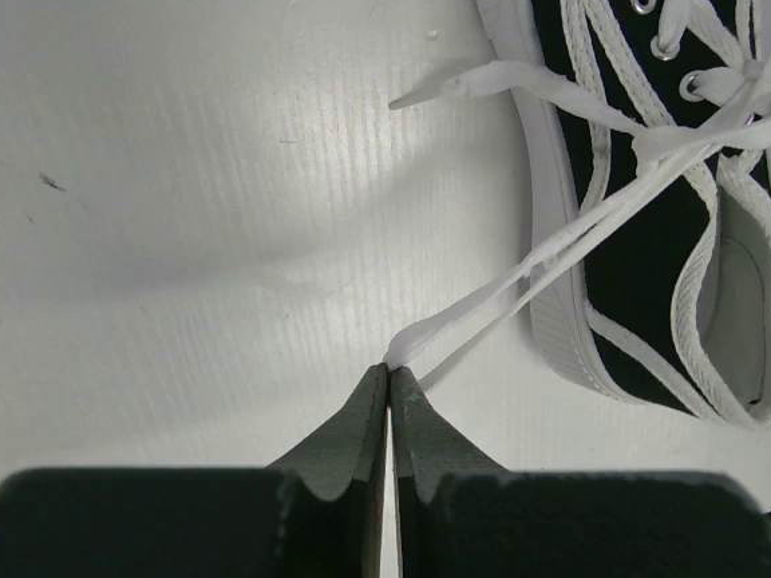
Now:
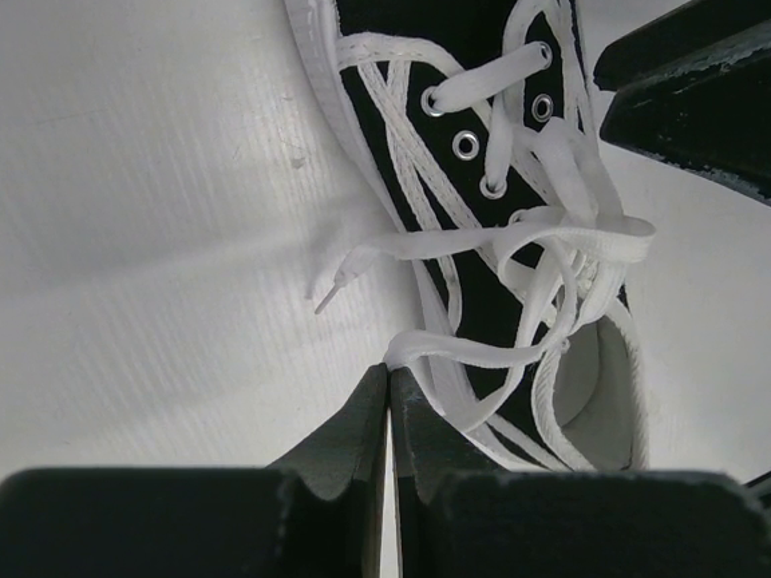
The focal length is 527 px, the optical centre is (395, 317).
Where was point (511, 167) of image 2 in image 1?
[688, 30]
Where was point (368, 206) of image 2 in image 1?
[494, 98]
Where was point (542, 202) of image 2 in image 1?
[722, 63]
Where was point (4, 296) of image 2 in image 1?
[112, 125]
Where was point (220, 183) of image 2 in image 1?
[351, 41]
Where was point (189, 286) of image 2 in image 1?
[300, 152]
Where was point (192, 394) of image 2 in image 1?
[281, 277]
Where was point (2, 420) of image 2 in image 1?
[83, 270]
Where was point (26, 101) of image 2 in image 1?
out of view
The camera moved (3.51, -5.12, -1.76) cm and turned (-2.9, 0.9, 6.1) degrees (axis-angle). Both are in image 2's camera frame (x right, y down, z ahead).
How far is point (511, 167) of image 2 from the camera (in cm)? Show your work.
Same point in image 1: (688, 30)
Lens distortion: small
Without the rotation = (688, 30) rotated by (2.9, -0.9, -6.1) degrees = (652, -33)
Shift in y = -33 - 167 = -200 px
Pixels from centre = -33 - 317 = -350 px
Depth = (focal length · move down - pixels from centre · move ahead) / shift = (527 · (-5.12) - (-350) · (-1.76)) / (-200) = (-2698.24 - 616) / (-200) = -3314.24 / (-200) = 16.6 cm
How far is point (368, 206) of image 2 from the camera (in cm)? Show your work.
Same point in image 1: (494, 98)
Lens distortion: small
Without the rotation = (494, 98) rotated by (2.9, -0.9, -6.1) degrees = (462, 58)
Shift in y = 58 - 206 = -148 px
Pixels from centre = 58 - 317 = -259 px
Depth = (focal length · move down - pixels from centre · move ahead) / shift = (527 · (-5.12) - (-259) · (-1.76)) / (-148) = (-2698.24 - 455.84) / (-148) = -3154.08 / (-148) = 21.3 cm
